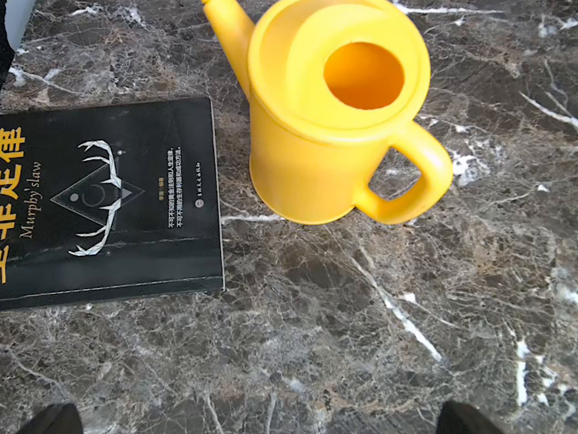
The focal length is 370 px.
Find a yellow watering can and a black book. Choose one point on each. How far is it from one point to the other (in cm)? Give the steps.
Yellow watering can: at (330, 64), depth ≈ 19.8 cm
Black book: at (75, 214), depth ≈ 27.2 cm
Difference in the image plane ≈ 18.7 cm
Depth difference = 27.2 - 19.8 = 7.4 cm
Distance = √(difference in the image plane² + depth difference²) = √(18.7² + 7.4²) = 20.1 cm
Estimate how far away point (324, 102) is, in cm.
18.4
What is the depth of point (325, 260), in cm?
27.7
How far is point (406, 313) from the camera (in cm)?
26.2
